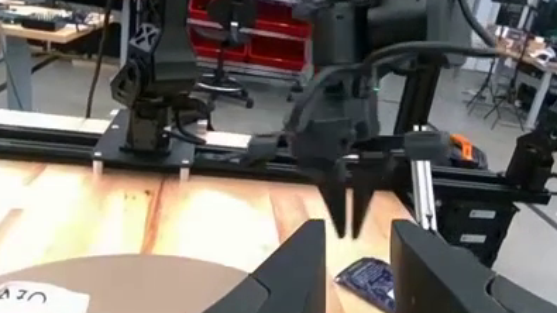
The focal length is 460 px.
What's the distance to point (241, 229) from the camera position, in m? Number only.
0.516
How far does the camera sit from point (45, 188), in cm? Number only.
54.0
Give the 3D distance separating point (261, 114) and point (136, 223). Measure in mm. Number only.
3149
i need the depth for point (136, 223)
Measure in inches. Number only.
19.7
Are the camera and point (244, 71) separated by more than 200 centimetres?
Yes.
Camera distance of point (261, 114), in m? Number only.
3.623
